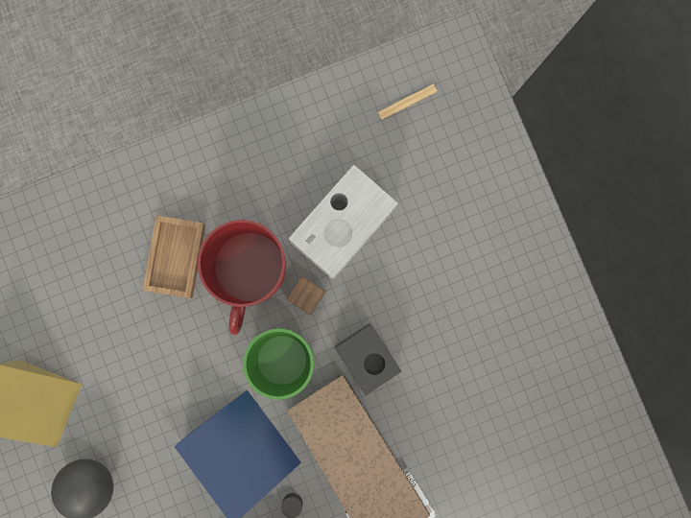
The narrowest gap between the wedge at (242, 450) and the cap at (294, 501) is 19 millimetres.
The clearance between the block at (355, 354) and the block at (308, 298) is 46 millimetres.
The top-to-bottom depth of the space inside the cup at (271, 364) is 60 millimetres.
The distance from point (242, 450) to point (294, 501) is 84 millimetres.
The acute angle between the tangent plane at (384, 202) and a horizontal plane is 0°.
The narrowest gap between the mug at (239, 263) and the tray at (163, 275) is 17 millimetres.
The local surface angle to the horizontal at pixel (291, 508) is 0°.
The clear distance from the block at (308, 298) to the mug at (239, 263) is 14 millimetres.
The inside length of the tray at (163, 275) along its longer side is 77 millimetres.
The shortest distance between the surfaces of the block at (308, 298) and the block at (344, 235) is 16 millimetres.
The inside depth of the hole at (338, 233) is 9 millimetres.
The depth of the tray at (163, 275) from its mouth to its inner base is 10 millimetres.
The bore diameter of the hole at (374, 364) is 24 millimetres.
